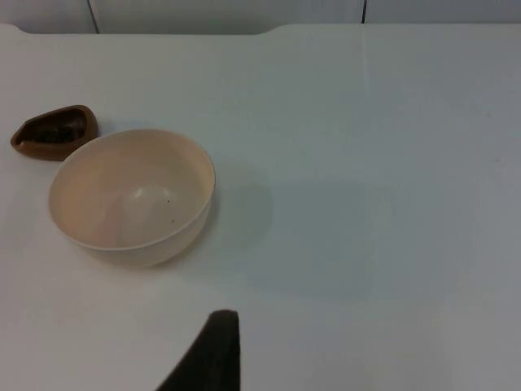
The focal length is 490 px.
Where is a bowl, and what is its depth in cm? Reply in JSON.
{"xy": [129, 196], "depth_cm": 50.9}
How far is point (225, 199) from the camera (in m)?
0.512
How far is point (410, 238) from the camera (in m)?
0.471
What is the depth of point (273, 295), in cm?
43.6
